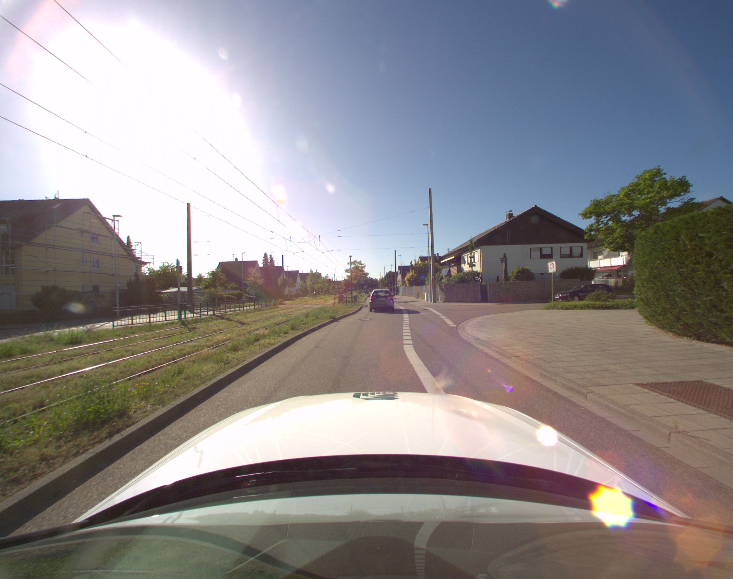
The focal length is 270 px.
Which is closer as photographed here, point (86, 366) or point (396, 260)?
point (86, 366)

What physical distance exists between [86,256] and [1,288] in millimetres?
6273

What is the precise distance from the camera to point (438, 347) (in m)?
7.18

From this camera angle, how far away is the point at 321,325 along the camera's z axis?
11252 mm

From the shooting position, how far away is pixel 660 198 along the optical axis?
12610mm

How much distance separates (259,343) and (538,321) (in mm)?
10232

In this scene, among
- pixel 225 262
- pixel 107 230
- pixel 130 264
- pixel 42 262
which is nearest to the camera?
pixel 42 262

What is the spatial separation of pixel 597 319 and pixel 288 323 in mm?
12328

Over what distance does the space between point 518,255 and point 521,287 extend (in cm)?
644

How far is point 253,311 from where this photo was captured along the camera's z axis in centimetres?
2196

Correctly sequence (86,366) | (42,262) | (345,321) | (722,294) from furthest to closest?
(42,262) → (345,321) → (86,366) → (722,294)

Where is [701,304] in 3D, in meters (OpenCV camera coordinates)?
(6.72, 0.34, 5.59)

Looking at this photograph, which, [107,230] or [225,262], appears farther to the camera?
[225,262]

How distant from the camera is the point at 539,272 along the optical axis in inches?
1164

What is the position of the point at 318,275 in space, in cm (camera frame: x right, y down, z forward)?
(-1108, -253, 5711)

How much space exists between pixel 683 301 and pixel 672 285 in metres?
0.42

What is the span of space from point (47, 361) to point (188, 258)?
26.0m

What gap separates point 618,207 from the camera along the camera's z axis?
12753 mm

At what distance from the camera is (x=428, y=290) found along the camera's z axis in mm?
32079

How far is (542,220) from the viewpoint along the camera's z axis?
29.8m

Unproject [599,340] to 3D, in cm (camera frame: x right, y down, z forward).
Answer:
(553, 125, 664)

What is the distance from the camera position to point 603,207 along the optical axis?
46.2 ft

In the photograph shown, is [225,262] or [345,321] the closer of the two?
[345,321]
